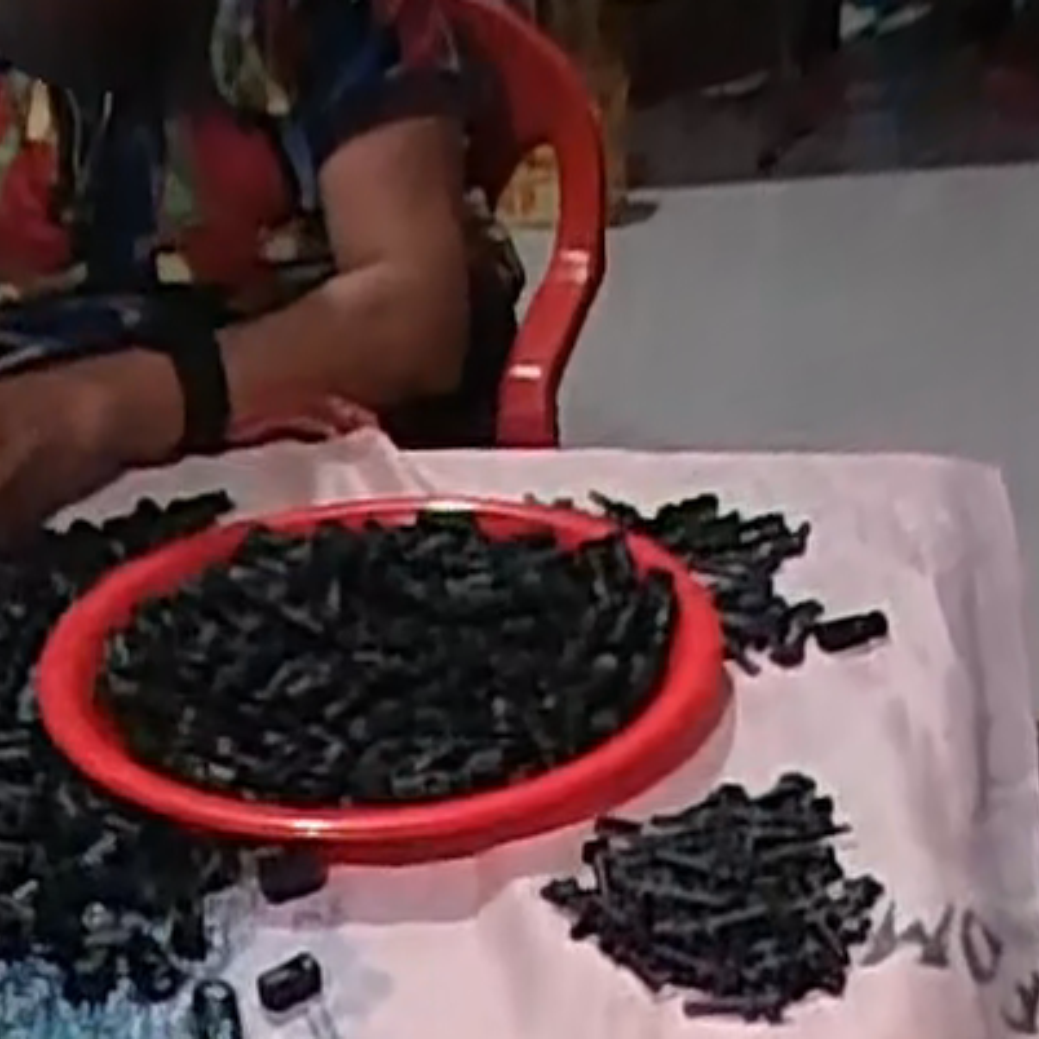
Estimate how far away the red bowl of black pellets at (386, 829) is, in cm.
76.1
